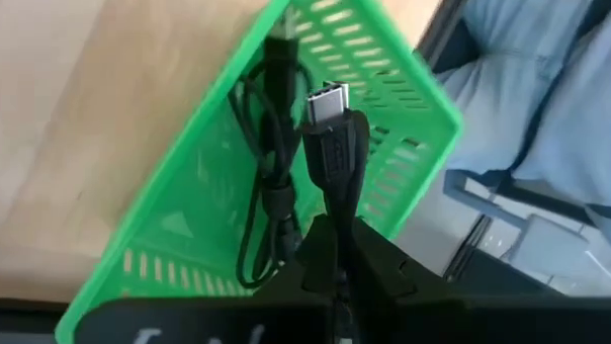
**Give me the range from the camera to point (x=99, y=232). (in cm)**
15.6 cm

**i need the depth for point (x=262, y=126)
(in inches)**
6.0 in

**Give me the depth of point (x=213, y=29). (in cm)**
15.4 cm

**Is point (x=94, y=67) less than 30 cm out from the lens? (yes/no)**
yes

